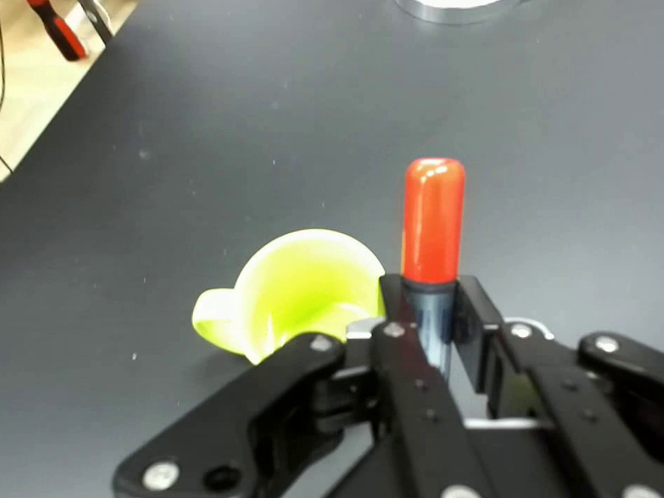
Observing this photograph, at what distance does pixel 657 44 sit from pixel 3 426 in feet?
2.002

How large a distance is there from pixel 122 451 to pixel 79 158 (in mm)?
274

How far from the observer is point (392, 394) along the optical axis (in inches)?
3.79

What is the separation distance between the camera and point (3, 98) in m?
1.685

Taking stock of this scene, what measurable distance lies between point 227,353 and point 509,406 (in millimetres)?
271

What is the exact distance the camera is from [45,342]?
38.5 cm

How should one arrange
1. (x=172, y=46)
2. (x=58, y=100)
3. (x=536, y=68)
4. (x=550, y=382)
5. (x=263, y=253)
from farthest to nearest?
(x=58, y=100) → (x=172, y=46) → (x=536, y=68) → (x=263, y=253) → (x=550, y=382)

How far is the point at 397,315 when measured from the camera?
137 millimetres

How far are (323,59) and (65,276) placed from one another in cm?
30.4

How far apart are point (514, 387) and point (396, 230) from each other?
28.7 cm

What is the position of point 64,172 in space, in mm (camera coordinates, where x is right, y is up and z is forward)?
(-244, 70, 471)

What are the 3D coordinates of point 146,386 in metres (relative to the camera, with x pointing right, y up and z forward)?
(-0.129, -0.096, 0.358)

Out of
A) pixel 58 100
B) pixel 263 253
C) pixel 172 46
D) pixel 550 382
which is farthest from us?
pixel 58 100

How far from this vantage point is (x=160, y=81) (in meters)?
0.517

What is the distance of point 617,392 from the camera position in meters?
0.116

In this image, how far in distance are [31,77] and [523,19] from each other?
1.739 metres

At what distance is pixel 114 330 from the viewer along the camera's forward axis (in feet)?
1.257

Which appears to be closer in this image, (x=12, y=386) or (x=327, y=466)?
(x=327, y=466)

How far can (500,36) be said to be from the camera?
1.596 ft

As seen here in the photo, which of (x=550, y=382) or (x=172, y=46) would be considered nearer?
(x=550, y=382)

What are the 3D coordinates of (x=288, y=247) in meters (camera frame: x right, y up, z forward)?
(-0.025, 0.001, 0.289)

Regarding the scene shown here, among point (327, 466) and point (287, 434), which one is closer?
point (287, 434)

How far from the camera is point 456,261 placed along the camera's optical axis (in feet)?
0.526
